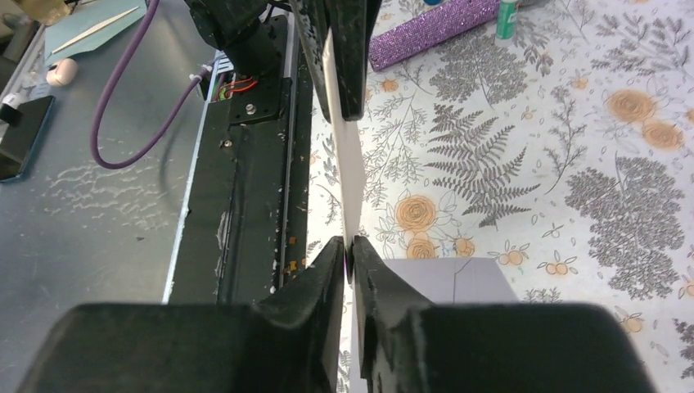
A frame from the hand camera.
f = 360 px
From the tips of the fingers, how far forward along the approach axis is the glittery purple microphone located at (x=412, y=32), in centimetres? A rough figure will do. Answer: 34 cm
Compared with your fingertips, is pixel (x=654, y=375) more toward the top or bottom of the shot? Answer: bottom
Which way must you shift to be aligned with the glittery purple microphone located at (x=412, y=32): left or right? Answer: right
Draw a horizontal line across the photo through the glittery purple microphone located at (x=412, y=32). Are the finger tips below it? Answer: yes
